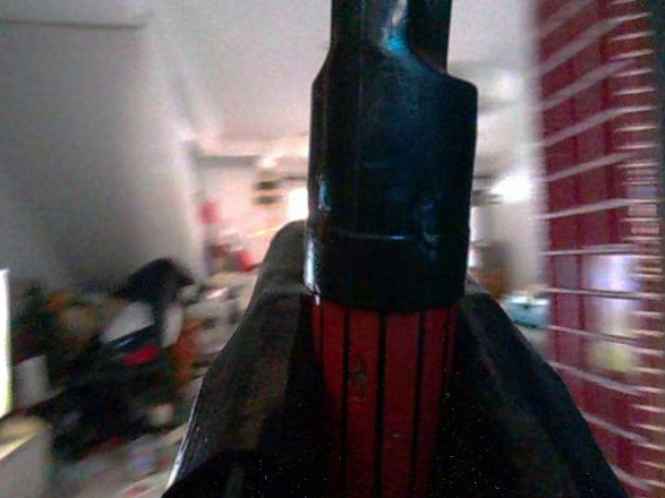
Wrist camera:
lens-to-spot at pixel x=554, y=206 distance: 59.7 cm
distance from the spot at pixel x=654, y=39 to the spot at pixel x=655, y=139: 9.7 cm
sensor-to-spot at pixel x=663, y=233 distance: 44.2 cm
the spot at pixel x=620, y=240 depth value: 48.4 cm
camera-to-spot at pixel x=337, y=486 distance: 6.6 cm
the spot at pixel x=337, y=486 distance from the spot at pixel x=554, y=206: 61.0 cm
